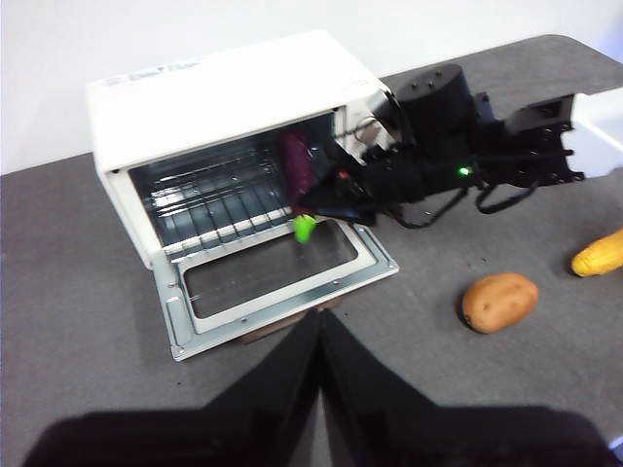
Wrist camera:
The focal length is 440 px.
Query: what is distance of the oven at (225, 88) to the camera
[a] 135 cm
[b] 209 cm
[c] 88 cm
[d] 57 cm
Result: d
Query: which is deeper the eggplant at (294, 165) or pixel (476, 143)
[a] the eggplant at (294, 165)
[b] pixel (476, 143)
Result: a
Query: camera to pixel (94, 46) distance pls
[a] 72 cm
[b] 35 cm
Result: a
Query: Pixel (56, 281) from the eggplant at (294, 165), distance?
[a] 38 cm
[b] 140 cm
[c] 58 cm
[d] 90 cm
Result: a
